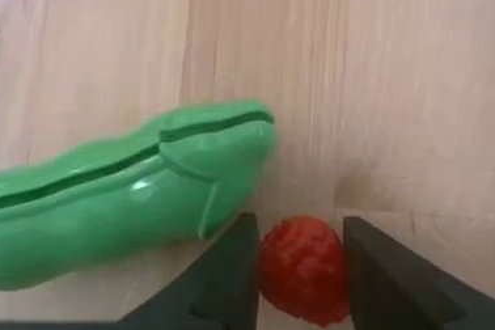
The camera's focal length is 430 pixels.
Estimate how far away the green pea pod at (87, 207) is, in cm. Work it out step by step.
Actual span ~ 2.8 cm
Opposite edges: (69, 151), (105, 261)
Apparent span = sqrt((105 - 69)**2 + (261 - 151)**2) = 116 px
Distance from the camera = focal length * actual span / apparent span = 430 * 2.8 / 116 = 10.4 cm
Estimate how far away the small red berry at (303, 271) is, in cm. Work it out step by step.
Actual span ~ 2.5 cm
Opposite edges: (303, 215), (303, 320)
Apparent span = 320 - 215 = 105 px
Distance from the camera = focal length * actual span / apparent span = 430 * 2.5 / 105 = 10.2 cm
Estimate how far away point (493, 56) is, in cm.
11.7
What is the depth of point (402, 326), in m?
0.070
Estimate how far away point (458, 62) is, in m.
0.118
